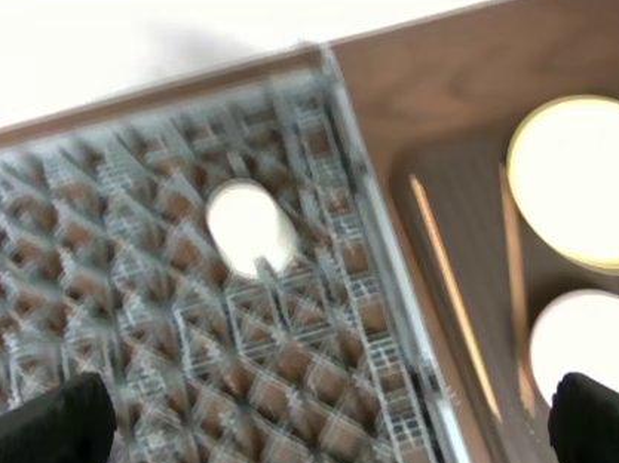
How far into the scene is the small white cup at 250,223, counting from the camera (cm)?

Looks like 39.3 cm.

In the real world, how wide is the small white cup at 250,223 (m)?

0.060 m, roughly.

